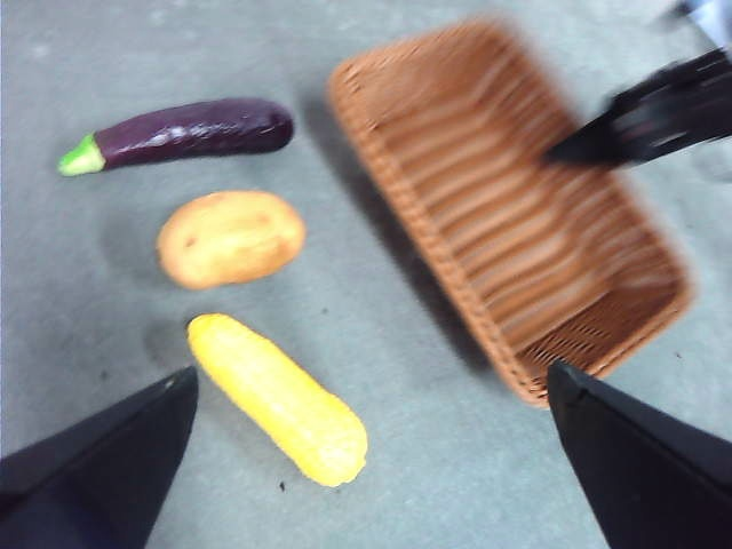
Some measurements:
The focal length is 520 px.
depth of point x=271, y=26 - 50.4 centimetres
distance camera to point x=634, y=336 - 37.6 centimetres
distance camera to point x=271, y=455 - 32.1 centimetres
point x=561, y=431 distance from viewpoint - 12.4 centimetres
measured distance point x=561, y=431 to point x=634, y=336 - 29.0 centimetres
